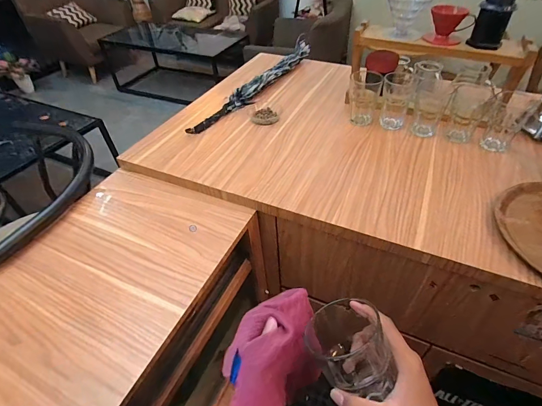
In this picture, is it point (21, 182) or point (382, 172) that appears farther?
point (21, 182)

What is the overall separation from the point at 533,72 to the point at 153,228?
8.852ft

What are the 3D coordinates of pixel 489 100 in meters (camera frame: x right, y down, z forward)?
(0.541, -0.254, 0.742)

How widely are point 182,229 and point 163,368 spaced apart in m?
0.274

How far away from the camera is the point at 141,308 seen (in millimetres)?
558

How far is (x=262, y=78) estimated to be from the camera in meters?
1.026

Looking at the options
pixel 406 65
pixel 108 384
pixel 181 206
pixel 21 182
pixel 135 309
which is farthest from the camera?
pixel 21 182

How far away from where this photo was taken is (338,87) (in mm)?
1054

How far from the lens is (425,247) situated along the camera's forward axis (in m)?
0.567

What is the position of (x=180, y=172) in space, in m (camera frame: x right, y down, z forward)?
(-0.213, -0.074, 0.764)

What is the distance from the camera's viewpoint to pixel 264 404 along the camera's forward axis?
0.323 m

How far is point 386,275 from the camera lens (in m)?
0.661

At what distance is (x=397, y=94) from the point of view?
84.3cm

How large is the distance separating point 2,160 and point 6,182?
0.885 ft

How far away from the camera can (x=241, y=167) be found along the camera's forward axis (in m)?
0.767

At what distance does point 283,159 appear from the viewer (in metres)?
0.782

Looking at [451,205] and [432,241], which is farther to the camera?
[451,205]

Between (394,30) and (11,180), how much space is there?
1746mm

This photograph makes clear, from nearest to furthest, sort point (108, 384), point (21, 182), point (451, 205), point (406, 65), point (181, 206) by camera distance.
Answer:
point (108, 384)
point (451, 205)
point (181, 206)
point (406, 65)
point (21, 182)

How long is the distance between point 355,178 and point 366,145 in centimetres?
14.3

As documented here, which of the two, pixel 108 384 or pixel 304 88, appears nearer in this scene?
pixel 108 384

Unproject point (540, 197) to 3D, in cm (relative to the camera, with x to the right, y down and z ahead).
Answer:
(54.7, -1.2, 60.4)

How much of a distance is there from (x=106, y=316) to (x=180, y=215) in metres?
0.238
